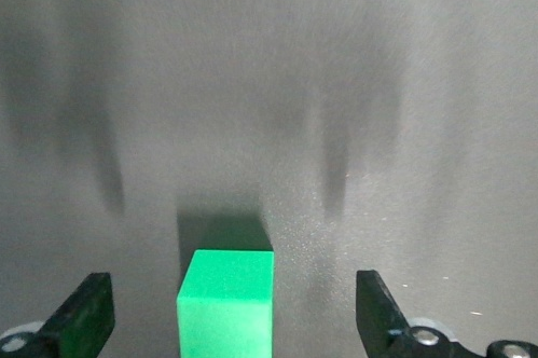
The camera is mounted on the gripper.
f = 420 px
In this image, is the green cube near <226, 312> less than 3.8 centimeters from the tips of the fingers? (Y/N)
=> Y
